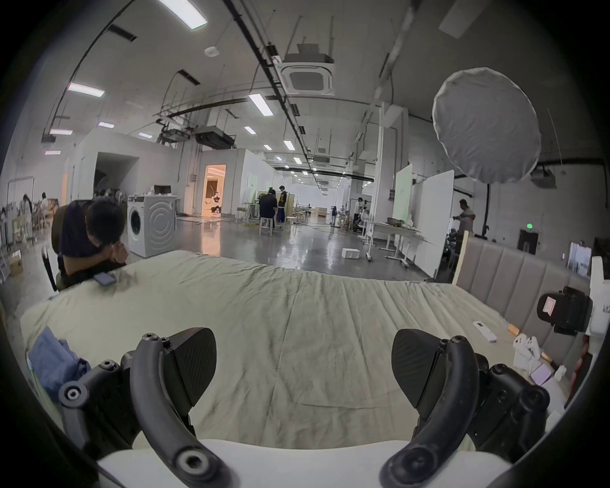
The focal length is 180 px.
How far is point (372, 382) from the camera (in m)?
0.319
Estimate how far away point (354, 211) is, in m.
7.055
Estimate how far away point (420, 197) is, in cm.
321.6
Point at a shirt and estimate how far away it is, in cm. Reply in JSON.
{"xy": [267, 202], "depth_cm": 424.0}
